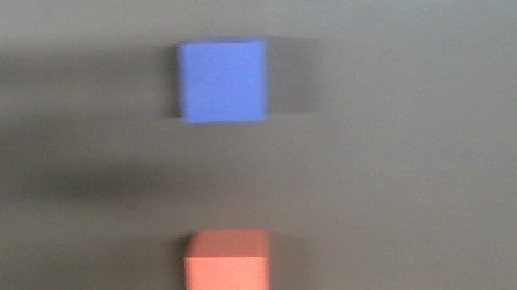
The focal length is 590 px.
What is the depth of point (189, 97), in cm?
44.9
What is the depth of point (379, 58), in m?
0.478
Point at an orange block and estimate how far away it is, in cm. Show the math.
Pixel: (227, 260)
Edge pixels: (186, 275), (268, 275)
Span in the image = 268 - 186 = 82 px
True span ≈ 6.9 cm
Distance from the camera = focal length * true span / span in the image = 590 * 6.9 / 82 = 49.6 cm
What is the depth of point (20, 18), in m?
0.511
